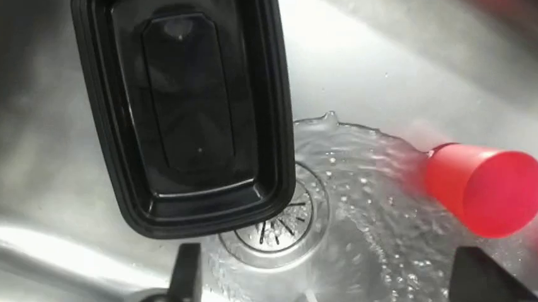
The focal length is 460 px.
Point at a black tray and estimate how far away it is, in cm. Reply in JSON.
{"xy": [182, 41], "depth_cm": 38.1}
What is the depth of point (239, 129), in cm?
41.6
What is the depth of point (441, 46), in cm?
41.6
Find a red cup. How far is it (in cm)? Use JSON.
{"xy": [487, 182], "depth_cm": 38.3}
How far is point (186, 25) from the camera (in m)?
0.377
